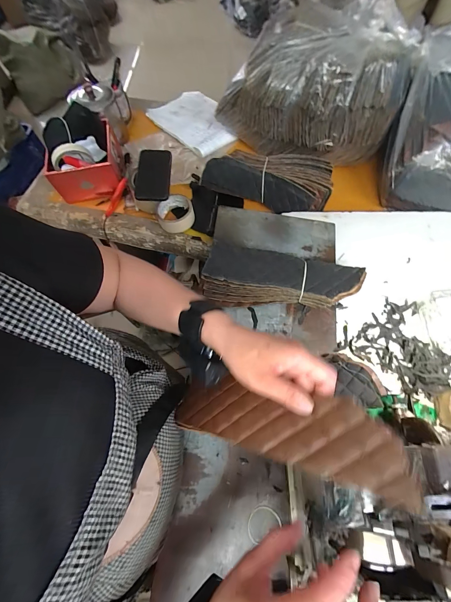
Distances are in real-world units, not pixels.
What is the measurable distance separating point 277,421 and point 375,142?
66.8cm

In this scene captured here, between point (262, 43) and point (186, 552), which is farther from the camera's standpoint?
point (262, 43)

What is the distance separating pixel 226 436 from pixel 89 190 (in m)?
0.664

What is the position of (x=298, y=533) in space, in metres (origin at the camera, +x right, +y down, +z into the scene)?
(0.066, 0.210, 0.240)

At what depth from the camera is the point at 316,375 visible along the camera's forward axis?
0.847 feet

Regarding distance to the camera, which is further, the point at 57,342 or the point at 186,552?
the point at 186,552

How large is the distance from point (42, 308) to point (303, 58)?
2.204 feet

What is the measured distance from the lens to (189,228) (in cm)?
64.8

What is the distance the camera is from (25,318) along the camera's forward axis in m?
0.189

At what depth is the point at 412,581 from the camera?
260 mm

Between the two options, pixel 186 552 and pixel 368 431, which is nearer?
pixel 368 431

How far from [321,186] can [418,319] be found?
1.101ft

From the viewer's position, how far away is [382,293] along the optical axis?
50.9cm

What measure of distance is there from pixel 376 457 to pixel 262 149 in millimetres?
721

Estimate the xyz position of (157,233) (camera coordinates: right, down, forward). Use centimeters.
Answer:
(-16.6, -16.5, 65.2)

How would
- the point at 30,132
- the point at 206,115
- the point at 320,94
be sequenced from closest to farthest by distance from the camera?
the point at 320,94 < the point at 206,115 < the point at 30,132

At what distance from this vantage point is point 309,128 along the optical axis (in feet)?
1.960

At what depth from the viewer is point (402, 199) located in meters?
0.596

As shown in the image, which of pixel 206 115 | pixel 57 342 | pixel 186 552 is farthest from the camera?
pixel 206 115

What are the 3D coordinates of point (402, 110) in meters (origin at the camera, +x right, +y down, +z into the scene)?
(0.371, -0.400, 0.559)

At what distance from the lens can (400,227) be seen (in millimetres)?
555

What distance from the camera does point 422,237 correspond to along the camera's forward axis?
1.786ft

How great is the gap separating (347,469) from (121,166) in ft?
2.579
